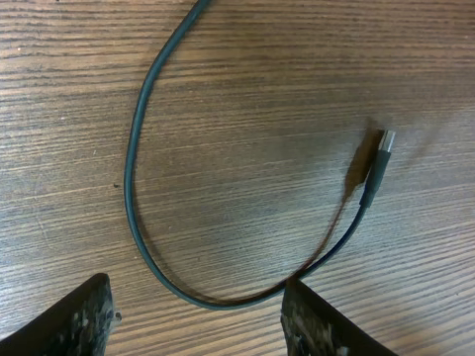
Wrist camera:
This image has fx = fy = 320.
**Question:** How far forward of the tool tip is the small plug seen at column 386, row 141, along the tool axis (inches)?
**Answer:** 4.7 in

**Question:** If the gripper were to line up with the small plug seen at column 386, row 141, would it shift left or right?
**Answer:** right

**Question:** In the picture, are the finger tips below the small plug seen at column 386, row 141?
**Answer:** yes

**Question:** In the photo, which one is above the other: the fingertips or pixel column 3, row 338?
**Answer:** the fingertips

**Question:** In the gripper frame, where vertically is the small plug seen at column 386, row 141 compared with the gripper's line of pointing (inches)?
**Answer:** up 0.2 in

